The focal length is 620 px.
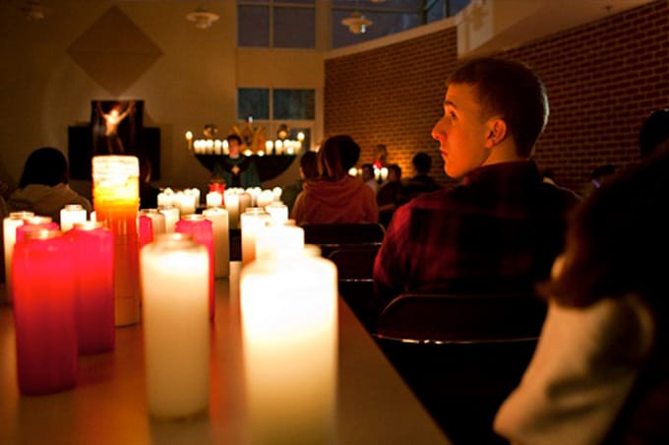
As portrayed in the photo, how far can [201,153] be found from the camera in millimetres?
9695

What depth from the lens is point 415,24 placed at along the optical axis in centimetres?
1245

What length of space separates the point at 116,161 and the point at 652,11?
6.23m

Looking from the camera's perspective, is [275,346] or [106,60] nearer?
[275,346]

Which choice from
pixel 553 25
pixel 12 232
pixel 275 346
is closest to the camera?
pixel 275 346

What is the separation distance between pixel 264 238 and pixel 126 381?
35 cm

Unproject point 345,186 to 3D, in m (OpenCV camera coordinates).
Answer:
(0.06, -0.21, 3.56)

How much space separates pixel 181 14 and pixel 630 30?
27.1 feet

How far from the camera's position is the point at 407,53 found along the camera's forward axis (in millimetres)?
10633

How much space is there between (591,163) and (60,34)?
940 centimetres

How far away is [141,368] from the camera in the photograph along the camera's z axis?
1.02m

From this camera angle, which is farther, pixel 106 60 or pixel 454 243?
pixel 106 60

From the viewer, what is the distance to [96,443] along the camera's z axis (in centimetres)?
74

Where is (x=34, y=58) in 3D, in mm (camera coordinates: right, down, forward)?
(-5398, -2952, 11203)

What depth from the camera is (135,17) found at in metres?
11.6

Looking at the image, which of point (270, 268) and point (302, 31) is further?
point (302, 31)

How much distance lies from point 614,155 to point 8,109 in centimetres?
1001

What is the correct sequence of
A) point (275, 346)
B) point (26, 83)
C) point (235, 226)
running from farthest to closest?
1. point (26, 83)
2. point (235, 226)
3. point (275, 346)

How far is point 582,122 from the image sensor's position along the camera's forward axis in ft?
23.3

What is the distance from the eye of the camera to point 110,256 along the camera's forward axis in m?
1.11

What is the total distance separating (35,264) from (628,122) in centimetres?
664

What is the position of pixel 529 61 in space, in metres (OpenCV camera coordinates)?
(2.48, -2.05, 7.91)

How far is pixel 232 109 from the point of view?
12.0 m
